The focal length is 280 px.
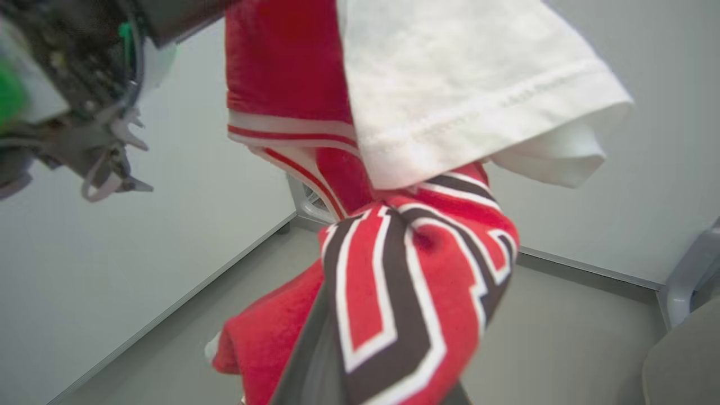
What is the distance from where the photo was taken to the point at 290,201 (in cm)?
85.6

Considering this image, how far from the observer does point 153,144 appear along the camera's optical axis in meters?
0.500

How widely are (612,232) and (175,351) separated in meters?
0.963

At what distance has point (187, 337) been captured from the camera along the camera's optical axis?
2.046 ft

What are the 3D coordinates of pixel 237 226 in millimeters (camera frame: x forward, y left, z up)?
(708, 312, -66)

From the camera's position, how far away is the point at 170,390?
527 millimetres

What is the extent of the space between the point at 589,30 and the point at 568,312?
563mm

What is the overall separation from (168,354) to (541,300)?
852 mm

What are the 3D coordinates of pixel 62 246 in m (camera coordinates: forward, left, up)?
(0.421, 0.474, -0.072)

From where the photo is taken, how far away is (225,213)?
0.670 m

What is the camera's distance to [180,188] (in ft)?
1.843

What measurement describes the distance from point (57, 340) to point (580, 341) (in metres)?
0.977

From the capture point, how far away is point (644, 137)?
0.456 metres

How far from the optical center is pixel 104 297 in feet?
1.613

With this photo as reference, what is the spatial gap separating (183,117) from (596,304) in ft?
3.198

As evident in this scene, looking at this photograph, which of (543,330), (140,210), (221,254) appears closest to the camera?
(140,210)

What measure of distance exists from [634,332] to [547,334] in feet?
0.610

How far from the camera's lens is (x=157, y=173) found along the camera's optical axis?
51.8 centimetres

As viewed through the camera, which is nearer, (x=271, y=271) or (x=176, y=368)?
(x=176, y=368)

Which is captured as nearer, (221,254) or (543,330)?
(543,330)

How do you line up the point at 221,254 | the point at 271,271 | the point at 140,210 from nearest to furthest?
1. the point at 140,210
2. the point at 221,254
3. the point at 271,271

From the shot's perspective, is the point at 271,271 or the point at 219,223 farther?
the point at 271,271

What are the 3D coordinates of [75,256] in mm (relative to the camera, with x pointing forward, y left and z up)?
(439, 470, -92)
